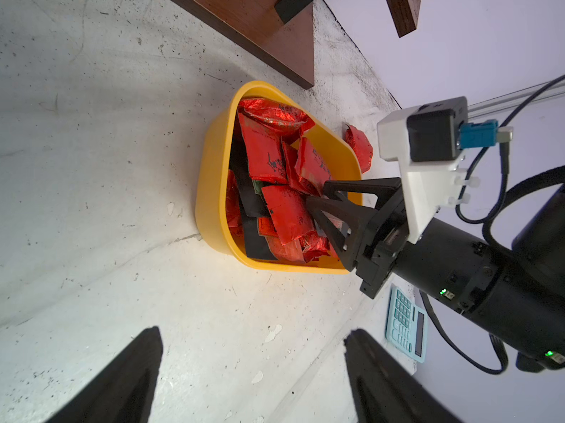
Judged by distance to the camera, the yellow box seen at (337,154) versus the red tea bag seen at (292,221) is farther.
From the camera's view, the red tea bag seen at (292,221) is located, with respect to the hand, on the right.
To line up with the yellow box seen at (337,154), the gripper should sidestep right.
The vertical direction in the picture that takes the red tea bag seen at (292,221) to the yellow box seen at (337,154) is up.
